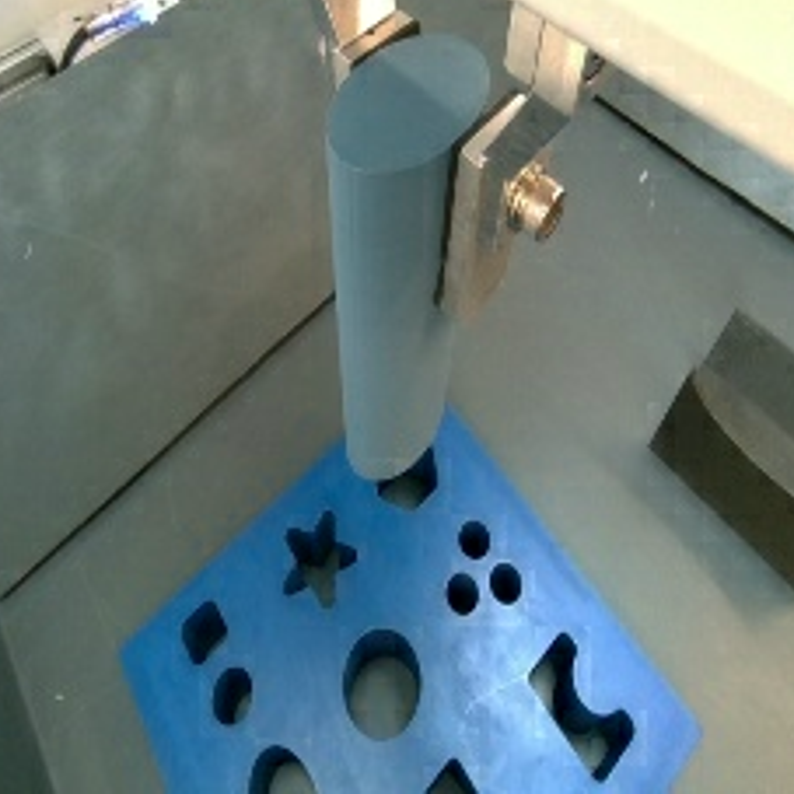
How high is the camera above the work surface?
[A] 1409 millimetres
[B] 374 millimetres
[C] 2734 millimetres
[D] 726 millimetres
B
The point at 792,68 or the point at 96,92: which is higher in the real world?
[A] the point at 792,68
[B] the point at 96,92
A
